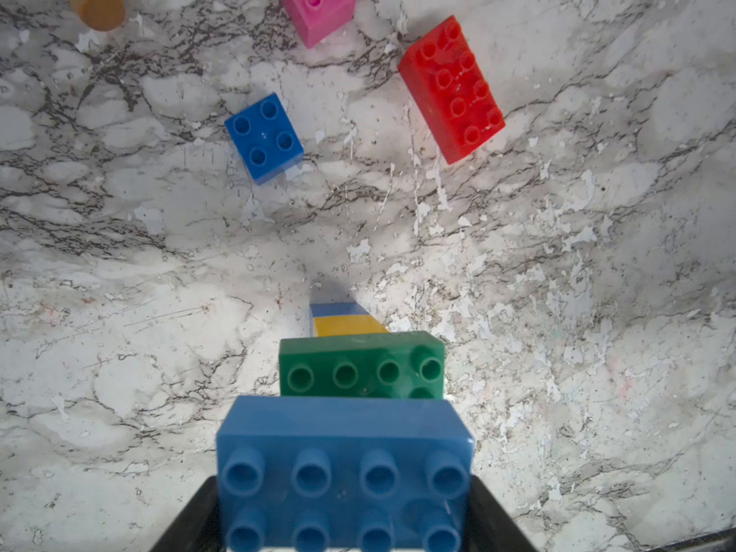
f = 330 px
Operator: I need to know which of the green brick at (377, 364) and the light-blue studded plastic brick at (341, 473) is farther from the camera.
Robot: the green brick
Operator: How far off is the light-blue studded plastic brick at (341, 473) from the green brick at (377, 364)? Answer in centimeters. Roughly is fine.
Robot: 4 cm
